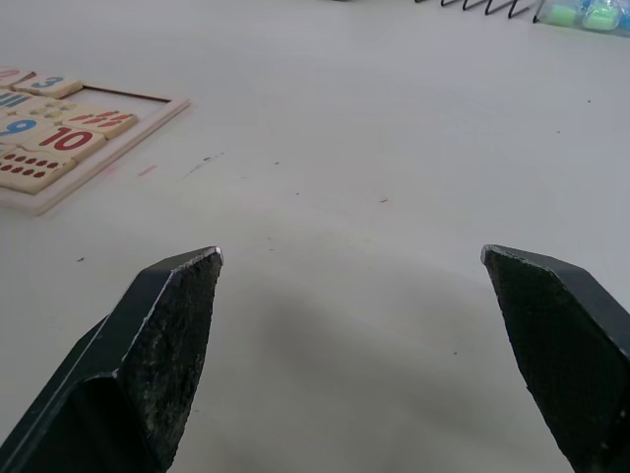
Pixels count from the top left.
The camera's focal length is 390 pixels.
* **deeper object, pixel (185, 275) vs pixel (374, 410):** Pixel (374, 410)
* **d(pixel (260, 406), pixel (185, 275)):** 49 millimeters
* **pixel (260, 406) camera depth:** 106 millimeters
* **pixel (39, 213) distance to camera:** 175 millimeters
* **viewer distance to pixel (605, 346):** 59 millimeters
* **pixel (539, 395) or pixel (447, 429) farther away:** Pixel (447, 429)
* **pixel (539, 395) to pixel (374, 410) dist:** 46 millimeters
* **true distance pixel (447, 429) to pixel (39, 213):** 188 millimeters
